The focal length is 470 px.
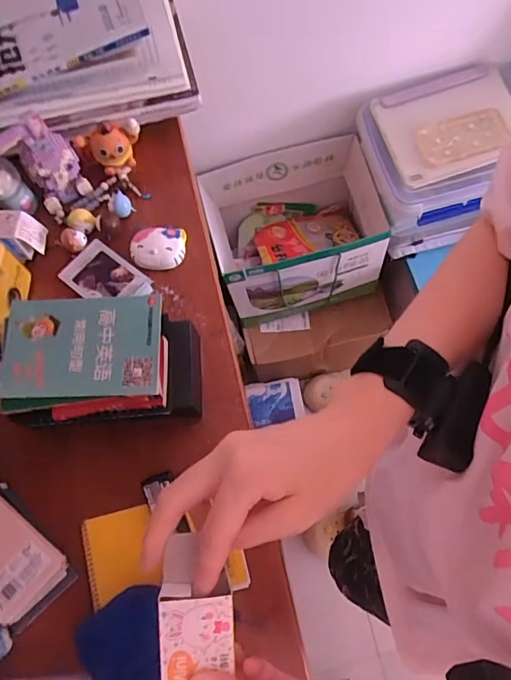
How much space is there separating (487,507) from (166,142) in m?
0.585

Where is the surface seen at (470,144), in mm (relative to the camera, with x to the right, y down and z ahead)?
(390, -345, 868)

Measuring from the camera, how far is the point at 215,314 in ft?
1.861

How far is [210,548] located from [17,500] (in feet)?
1.142

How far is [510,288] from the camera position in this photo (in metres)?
0.315

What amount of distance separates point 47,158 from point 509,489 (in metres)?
0.585

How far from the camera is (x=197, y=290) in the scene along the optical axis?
584 millimetres

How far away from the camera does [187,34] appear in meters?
0.809

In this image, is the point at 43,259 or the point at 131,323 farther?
the point at 43,259

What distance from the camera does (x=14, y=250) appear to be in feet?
1.928

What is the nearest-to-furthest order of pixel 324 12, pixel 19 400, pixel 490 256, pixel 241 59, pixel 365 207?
pixel 490 256, pixel 19 400, pixel 324 12, pixel 241 59, pixel 365 207

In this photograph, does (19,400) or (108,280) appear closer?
(19,400)

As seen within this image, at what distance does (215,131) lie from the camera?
973 mm

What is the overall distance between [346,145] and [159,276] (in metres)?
0.660

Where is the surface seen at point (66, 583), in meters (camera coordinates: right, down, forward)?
(-0.189, 0.247, 0.462)

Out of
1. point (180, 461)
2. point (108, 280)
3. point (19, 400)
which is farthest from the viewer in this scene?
point (108, 280)

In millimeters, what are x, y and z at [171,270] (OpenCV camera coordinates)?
(-98, -79, 590)

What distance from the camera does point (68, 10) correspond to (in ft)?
1.978

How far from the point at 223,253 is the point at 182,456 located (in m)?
0.753

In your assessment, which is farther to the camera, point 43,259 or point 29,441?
point 43,259

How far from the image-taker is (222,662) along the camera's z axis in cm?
23.5

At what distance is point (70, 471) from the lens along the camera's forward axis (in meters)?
0.512

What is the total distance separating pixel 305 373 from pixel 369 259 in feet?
1.385
